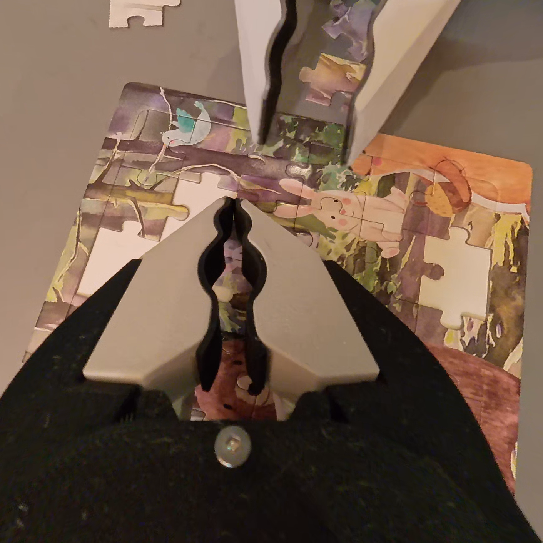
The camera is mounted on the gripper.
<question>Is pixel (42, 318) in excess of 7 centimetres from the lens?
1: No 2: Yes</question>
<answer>2</answer>
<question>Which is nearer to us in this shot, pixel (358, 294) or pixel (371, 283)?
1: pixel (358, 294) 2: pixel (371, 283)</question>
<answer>1</answer>
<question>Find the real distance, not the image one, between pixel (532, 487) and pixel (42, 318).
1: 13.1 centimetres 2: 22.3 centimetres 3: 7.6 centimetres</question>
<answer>2</answer>
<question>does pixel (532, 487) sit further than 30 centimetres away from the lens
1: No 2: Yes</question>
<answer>1</answer>
